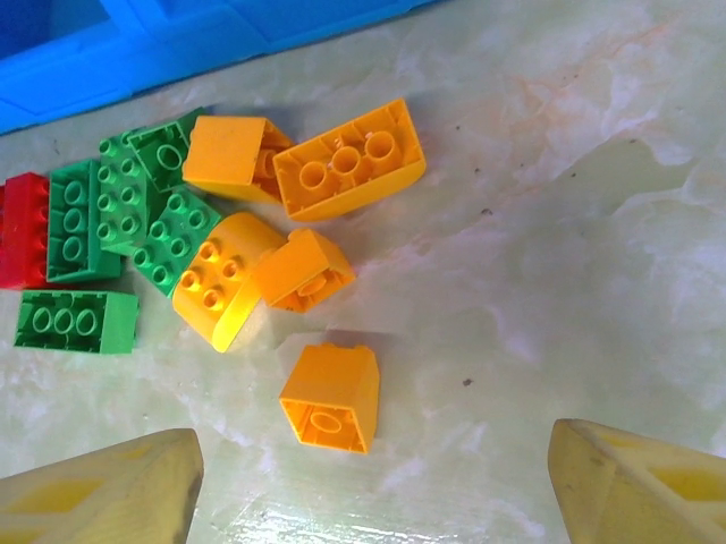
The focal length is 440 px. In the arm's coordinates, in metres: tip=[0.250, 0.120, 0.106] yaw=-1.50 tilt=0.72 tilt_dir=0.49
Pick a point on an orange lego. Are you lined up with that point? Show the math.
Orange lego: at (329, 397)
Spot straight below the gripper: (452, 405)
Offset right in the image ~ -0.041 m
Offset up in the image ~ 0.006 m
Image right, in the arm's axes = (cos(yaw), sin(yaw)) = (cos(-1.50), sin(-1.50)) = (0.071, -0.997)
Image up, in the arm's axes = (-sin(yaw), cos(yaw)) = (0.997, 0.071)
Move = offset right * image right + offset up * image up = -0.041 * (0.071, -0.997) + 0.006 * (0.997, 0.071) = (0.003, 0.041) m
Target = tip + move = (0.250, 0.120) + (0.003, 0.041) = (0.253, 0.161) m
Length of the move = sqrt(0.003**2 + 0.041**2) = 0.041 m
Lined up (within 0.02 m)? 0.041 >= 0.02, so no
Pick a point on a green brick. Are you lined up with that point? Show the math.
Green brick: at (89, 322)
Spot straight below the gripper: (452, 405)
Offset right in the image ~ -0.182 m
Offset up in the image ~ 0.042 m
Image right, in the arm's axes = (cos(yaw), sin(yaw)) = (cos(-1.50), sin(-1.50)) = (0.071, -0.997)
Image up, in the arm's axes = (-sin(yaw), cos(yaw)) = (0.997, 0.071)
Move = offset right * image right + offset up * image up = -0.182 * (0.071, -0.997) + 0.042 * (0.997, 0.071) = (0.029, 0.184) m
Target = tip + move = (0.250, 0.120) + (0.029, 0.184) = (0.279, 0.304) m
Length of the move = sqrt(0.029**2 + 0.184**2) = 0.186 m
Lined up (within 0.02 m)? 0.186 >= 0.02, so no
